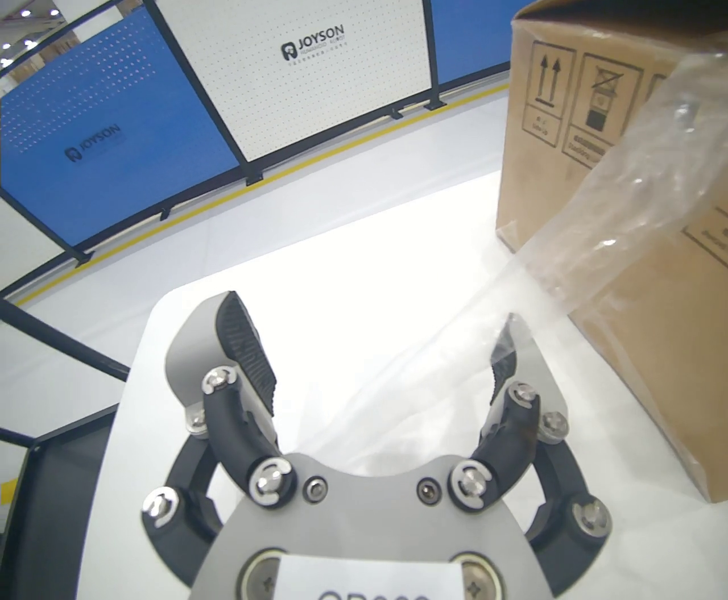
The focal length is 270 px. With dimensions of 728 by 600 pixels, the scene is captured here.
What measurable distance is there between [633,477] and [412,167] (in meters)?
1.639

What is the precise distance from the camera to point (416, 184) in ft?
4.677

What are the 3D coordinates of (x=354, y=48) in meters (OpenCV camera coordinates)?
(-0.114, -1.566, 1.611)

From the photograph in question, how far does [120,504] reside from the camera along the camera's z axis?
19.8 centimetres

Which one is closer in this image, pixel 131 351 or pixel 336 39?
pixel 131 351

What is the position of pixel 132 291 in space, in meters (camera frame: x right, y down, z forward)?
(-1.352, -0.049, 1.472)

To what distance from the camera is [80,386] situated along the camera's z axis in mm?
1084

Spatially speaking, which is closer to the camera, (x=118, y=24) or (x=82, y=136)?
(x=118, y=24)

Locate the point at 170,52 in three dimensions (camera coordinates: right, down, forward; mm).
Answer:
(-1099, -1345, 1350)

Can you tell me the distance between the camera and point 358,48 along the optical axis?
162.1cm

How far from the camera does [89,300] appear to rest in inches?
60.41

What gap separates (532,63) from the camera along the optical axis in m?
0.142

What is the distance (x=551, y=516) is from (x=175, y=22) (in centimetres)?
223.2

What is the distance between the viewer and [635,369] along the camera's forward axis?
0.492ft

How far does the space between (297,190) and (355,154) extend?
18.07 inches

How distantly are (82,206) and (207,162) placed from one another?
0.867m

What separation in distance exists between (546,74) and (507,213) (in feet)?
0.351

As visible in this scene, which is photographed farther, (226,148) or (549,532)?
(226,148)

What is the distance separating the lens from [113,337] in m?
1.257

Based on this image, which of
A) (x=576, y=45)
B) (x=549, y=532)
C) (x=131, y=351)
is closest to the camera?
(x=549, y=532)

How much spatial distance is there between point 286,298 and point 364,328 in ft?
0.319

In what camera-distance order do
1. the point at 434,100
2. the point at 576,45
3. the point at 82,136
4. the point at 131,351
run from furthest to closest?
the point at 434,100 > the point at 82,136 > the point at 131,351 > the point at 576,45

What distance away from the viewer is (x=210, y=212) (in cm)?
181.1
